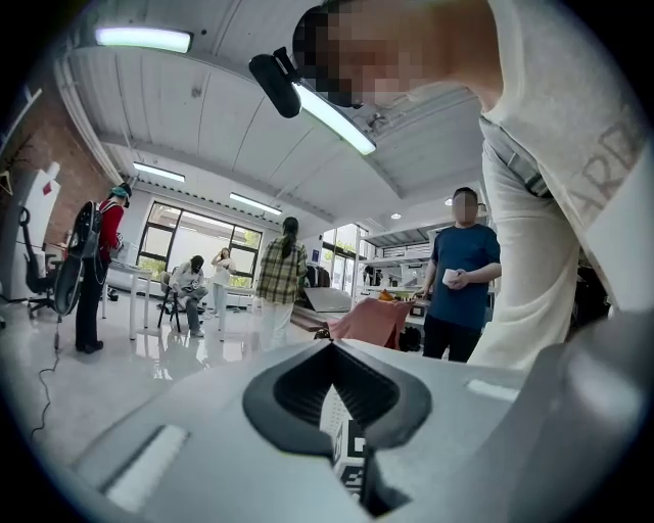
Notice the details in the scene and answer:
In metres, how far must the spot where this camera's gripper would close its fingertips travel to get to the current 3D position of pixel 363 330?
1.196

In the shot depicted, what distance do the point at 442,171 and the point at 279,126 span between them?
2.557 m

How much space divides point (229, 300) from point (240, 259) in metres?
1.356

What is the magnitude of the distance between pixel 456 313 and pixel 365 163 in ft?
7.011

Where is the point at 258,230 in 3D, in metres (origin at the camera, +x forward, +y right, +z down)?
(4.792, -2.350, -1.065)

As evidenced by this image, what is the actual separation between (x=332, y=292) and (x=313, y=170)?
153.37 inches

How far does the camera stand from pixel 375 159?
2074mm

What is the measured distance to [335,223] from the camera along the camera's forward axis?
4.104 metres

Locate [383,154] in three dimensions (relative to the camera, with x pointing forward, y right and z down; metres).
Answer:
(1.949, 0.814, -1.605)

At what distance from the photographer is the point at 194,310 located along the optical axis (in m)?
1.766

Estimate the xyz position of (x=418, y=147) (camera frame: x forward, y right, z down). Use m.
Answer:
(1.672, 1.245, -1.602)

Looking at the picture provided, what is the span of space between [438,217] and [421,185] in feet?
15.904

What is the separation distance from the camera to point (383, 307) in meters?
1.116

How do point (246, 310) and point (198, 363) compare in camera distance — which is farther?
point (246, 310)

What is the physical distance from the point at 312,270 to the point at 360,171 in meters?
3.912

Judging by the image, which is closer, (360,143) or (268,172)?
(360,143)

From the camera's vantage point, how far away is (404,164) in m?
2.055

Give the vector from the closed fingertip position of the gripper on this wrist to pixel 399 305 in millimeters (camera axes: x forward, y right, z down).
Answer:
(1037, 553, 296)

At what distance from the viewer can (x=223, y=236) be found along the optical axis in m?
4.176

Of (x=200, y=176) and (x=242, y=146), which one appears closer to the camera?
(x=242, y=146)

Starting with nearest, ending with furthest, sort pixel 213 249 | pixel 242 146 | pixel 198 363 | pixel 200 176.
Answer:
pixel 198 363, pixel 242 146, pixel 200 176, pixel 213 249

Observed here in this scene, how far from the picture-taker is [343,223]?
3.937 meters

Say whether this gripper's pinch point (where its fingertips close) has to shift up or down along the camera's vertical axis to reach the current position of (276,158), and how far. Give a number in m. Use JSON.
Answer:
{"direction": "up", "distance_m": 1.795}

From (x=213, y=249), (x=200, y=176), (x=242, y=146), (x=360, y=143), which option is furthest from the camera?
(x=213, y=249)

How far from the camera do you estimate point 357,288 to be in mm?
2525

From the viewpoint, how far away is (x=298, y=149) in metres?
2.027

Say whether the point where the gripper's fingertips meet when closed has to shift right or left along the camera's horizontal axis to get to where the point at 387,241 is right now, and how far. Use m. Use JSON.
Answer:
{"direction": "right", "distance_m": 1.060}
